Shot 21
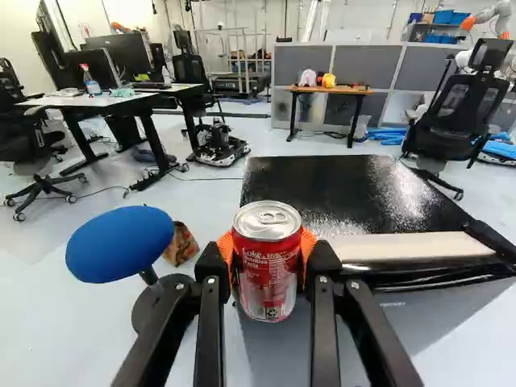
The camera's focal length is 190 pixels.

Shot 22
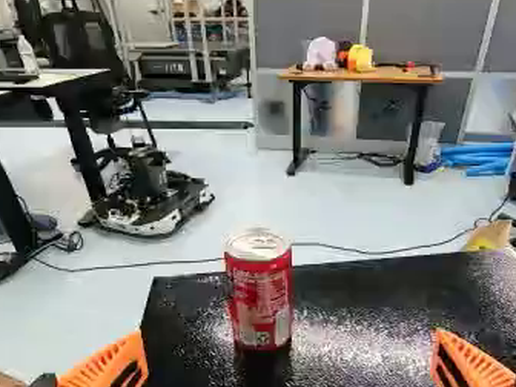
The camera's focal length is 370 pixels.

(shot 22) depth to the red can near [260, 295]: 0.30m
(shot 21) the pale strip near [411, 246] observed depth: 0.32m
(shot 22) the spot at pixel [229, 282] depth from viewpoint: 0.31m
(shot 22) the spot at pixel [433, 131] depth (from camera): 2.85m
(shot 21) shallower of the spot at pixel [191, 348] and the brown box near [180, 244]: the spot at pixel [191, 348]
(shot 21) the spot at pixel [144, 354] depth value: 0.08m
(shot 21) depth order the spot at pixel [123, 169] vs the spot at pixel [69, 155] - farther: the spot at pixel [69, 155]
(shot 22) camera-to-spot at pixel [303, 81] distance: 2.70m
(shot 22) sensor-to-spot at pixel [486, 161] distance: 2.75m
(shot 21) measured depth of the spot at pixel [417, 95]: 2.63m
